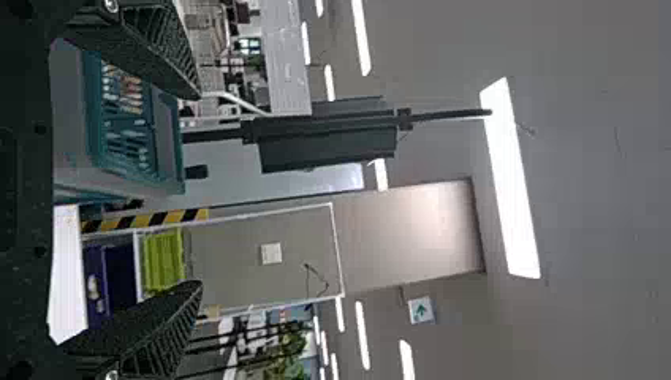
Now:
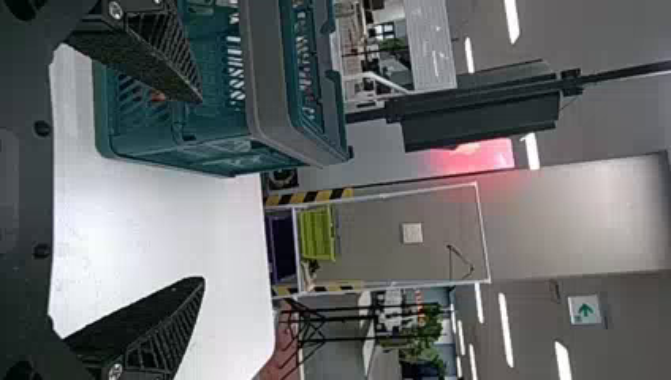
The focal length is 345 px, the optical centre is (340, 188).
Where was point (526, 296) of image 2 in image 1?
[377, 303]
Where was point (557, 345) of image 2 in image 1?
[402, 344]
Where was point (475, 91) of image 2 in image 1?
[324, 119]
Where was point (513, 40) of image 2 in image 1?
[365, 73]
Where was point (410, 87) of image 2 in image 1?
[268, 110]
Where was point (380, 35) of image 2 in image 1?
[246, 49]
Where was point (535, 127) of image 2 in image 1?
[377, 155]
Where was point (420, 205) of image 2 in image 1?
[279, 225]
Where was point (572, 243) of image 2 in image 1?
[409, 254]
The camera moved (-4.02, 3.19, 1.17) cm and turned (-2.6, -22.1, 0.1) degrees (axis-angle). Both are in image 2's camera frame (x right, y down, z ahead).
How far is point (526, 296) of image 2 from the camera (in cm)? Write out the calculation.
In image 1: (377, 303)
Lens distortion: small
Corrected for the turn = (377, 303) rotated by (2.6, 22.1, -0.1) degrees = (524, 299)
Parallax in y = 299 - 296 = 3 px, too small to triangulate
Depth ≈ 461.8 cm
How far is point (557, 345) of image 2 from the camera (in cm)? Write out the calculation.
In image 1: (402, 344)
Lens distortion: small
Corrected for the turn = (402, 344) rotated by (2.6, 22.1, -0.1) degrees = (555, 349)
Parallax in y = 349 - 345 = 4 px, too small to triangulate
Depth ≈ 382.1 cm
